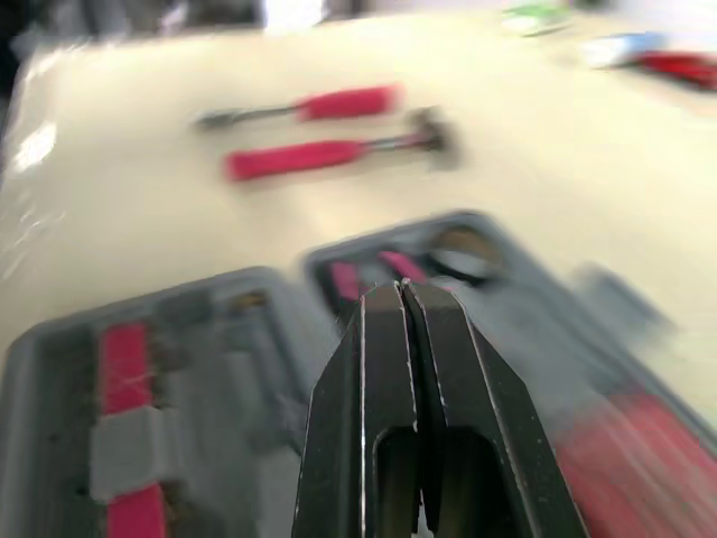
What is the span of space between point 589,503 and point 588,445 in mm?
21

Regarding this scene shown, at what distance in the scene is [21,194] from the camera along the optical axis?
0.999 feet

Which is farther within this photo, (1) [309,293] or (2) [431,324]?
(1) [309,293]

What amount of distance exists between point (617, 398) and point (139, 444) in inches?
7.61

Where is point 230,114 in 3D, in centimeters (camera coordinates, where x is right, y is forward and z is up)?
(-11.3, 38.5, 13.6)

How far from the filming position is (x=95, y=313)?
8.15 inches

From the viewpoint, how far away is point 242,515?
151 mm

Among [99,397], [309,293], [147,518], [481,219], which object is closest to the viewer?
[147,518]

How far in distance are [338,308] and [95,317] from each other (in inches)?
4.53

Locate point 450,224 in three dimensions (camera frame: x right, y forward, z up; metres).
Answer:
(0.054, 0.256, 0.026)

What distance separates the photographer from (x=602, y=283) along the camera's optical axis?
8.33 inches

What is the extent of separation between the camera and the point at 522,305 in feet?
0.724

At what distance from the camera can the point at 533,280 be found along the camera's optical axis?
0.229 metres

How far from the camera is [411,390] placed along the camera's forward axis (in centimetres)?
6.1

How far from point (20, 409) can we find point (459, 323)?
18.5cm

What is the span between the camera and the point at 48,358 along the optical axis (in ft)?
0.639

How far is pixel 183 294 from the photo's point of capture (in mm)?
216

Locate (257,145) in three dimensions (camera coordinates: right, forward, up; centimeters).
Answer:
(-8.1, 35.2, 9.9)

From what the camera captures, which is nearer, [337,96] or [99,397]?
[99,397]

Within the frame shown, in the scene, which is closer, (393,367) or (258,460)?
(393,367)

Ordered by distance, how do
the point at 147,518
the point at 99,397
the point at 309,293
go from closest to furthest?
the point at 147,518
the point at 99,397
the point at 309,293

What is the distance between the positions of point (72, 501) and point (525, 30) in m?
0.707
